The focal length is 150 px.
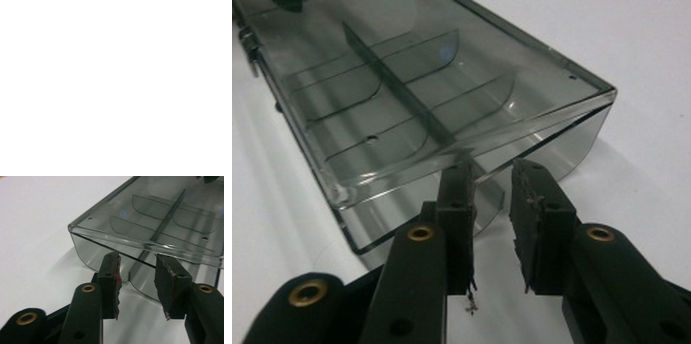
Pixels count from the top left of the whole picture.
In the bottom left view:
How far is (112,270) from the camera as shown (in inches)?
3.09

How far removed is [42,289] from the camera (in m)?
0.150

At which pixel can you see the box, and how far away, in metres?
(171, 218), 0.207 metres

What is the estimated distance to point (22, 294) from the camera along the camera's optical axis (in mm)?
148

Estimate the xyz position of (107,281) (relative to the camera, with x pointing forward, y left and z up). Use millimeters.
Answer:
(73, 2, -11)

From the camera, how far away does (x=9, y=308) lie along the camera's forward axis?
0.140 metres

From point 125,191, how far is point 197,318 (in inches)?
6.77

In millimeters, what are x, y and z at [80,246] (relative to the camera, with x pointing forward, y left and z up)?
(142, 29, 12)

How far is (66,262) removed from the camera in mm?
170

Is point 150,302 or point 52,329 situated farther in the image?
point 150,302

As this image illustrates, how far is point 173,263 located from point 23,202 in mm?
273

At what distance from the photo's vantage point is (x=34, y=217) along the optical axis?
230mm

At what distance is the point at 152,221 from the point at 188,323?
0.541 ft

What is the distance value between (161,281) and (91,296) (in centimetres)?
4.3

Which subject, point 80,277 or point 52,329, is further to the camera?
point 80,277

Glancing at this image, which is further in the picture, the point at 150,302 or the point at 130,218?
the point at 130,218

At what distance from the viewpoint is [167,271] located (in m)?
0.078

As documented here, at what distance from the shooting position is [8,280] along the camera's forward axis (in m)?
0.159
